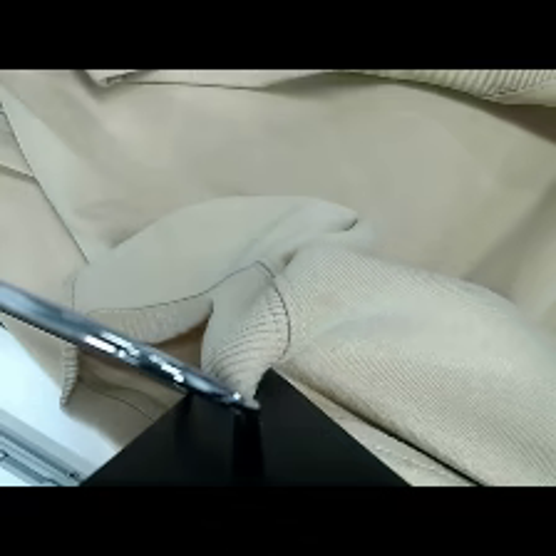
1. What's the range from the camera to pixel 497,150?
Around 36.0 centimeters
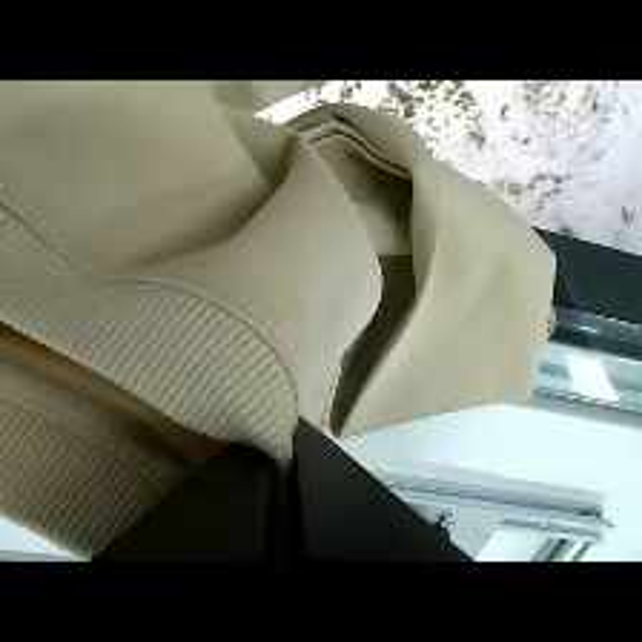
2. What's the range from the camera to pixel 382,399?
Around 38.0 centimeters
